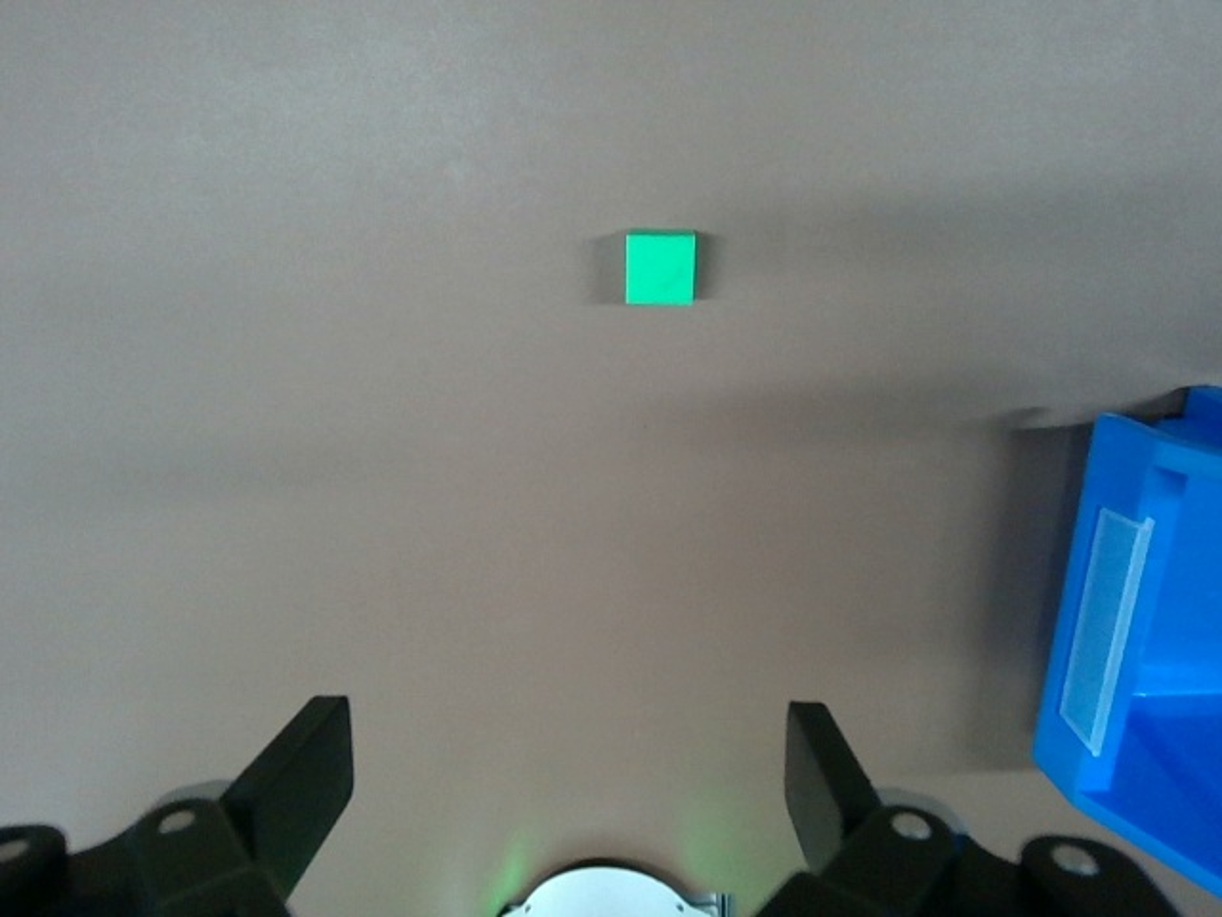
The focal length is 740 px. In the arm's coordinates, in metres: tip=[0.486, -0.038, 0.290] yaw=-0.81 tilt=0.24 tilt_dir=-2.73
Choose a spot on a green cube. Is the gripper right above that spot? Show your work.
Green cube: pixel (663, 268)
Going straight down, the gripper lands at: (639, 417)
Error right in the image ≈ 0.015 m
Error up in the image ≈ 0.089 m
Image right, in the arm's axes = (cos(yaw), sin(yaw)) = (cos(-0.81), sin(-0.81)) = (0.689, -0.724)
Image up, in the arm's axes = (-sin(yaw), cos(yaw)) = (0.724, 0.689)
Move = error right × image right + error up × image up = 0.015 × (0.689, -0.724) + 0.089 × (0.724, 0.689) = (0.075, 0.050) m
New position = tip + move = (0.486, -0.038) + (0.075, 0.050) = (0.561, 0.012) m
Length of the move = √(0.075² + 0.050²) = 0.090 m
Lined up (within 0.02 m)? 0.090 ≥ 0.02, so no
